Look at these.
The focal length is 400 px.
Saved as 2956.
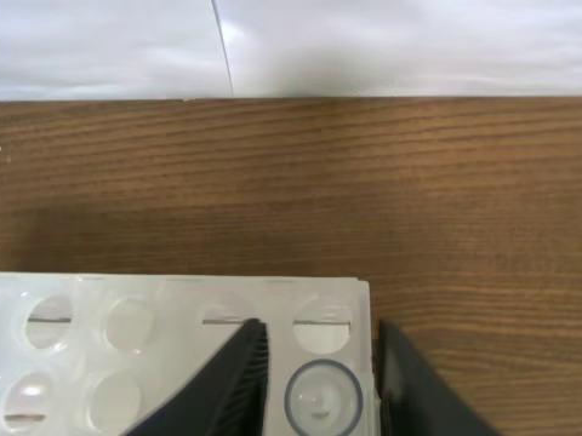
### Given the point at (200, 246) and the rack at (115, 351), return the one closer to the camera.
The rack at (115, 351), it seems.

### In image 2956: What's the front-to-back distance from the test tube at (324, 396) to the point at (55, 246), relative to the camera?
Estimated 12.6 cm.

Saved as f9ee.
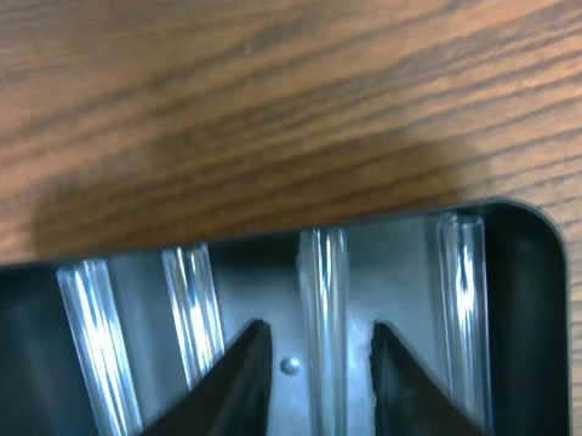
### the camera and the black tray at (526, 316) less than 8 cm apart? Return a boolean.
false

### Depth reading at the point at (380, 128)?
Around 15.2 cm.

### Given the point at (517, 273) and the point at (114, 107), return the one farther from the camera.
The point at (114, 107) is further.

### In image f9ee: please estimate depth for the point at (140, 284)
Close to 16.4 cm.

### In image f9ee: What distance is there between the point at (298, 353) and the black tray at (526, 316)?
About 8.8 cm, straight-line.

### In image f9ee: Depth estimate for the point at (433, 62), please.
Estimated at 14.7 cm.

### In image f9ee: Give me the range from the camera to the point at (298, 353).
About 16.4 cm from the camera.

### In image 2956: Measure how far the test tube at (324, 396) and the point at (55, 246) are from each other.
19.6 cm

